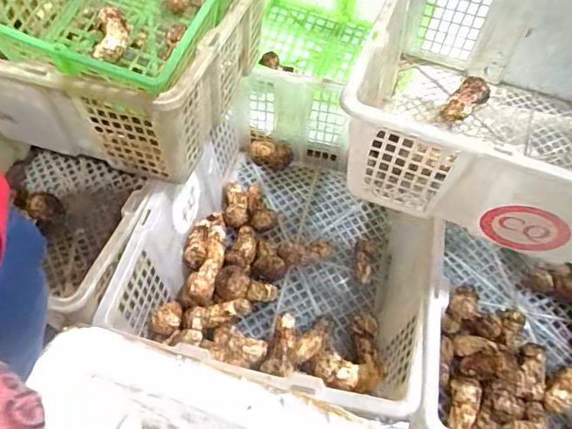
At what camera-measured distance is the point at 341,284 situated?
72.4cm

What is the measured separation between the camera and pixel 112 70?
1.547ft

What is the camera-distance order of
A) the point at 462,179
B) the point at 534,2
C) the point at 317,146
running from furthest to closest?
the point at 317,146 > the point at 534,2 > the point at 462,179

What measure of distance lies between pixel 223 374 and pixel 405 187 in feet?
0.99

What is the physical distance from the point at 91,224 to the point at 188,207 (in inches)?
7.35

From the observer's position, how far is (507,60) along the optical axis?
27.60 inches

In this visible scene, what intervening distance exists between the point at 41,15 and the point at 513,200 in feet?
1.96

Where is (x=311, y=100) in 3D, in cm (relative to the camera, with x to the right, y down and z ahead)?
(4.2, -18.5, 78.7)

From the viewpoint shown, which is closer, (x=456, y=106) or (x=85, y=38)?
(x=85, y=38)

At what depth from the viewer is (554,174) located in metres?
0.43

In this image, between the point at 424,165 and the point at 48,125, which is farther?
the point at 48,125

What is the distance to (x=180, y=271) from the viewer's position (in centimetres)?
68.7

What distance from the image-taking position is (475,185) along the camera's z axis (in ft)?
1.62

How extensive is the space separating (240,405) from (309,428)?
2.00 inches

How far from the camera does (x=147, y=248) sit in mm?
599

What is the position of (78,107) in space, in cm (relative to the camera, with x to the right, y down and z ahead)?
(-23.3, -12.0, 54.6)

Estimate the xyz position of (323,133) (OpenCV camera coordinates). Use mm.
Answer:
(65, -139, 836)

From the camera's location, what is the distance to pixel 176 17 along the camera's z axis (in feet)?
2.03

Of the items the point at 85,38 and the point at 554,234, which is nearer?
the point at 554,234

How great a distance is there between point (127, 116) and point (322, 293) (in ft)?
1.20

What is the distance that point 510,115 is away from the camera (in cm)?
69.3

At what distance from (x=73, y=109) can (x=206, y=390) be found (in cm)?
37.4

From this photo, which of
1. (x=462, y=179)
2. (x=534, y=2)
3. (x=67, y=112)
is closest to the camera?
(x=462, y=179)
